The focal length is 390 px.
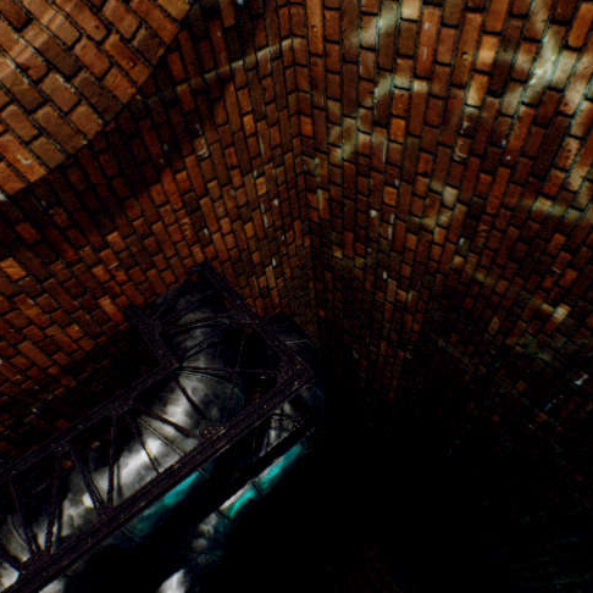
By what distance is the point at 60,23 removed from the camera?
168 centimetres

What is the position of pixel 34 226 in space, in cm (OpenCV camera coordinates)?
(-142, -37, 214)

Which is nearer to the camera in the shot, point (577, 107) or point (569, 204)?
point (577, 107)

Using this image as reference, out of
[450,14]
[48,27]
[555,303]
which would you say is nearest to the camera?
[48,27]

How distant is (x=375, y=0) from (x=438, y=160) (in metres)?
0.86

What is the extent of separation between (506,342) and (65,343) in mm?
3102

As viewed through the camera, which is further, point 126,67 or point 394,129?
point 394,129

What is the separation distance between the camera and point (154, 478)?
200 cm

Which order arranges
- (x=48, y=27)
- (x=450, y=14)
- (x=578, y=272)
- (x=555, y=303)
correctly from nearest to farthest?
(x=48, y=27), (x=450, y=14), (x=578, y=272), (x=555, y=303)

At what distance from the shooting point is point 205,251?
3.00 meters

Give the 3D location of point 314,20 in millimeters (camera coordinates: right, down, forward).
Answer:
(100, -1551, 2304)

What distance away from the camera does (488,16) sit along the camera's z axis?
1762mm

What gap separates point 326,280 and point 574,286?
2.21m

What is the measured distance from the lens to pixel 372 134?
8.32 feet

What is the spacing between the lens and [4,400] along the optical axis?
8.60ft

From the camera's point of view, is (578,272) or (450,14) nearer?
(450,14)

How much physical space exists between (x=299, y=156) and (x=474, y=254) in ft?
4.81

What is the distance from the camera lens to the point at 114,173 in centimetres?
225

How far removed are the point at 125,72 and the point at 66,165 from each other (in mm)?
568

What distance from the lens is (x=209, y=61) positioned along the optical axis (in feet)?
7.37

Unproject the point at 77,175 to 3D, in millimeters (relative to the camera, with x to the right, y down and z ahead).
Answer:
(-1176, -646, 2138)

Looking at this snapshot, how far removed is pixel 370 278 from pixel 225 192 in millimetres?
1480

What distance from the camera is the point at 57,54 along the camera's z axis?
1720 mm
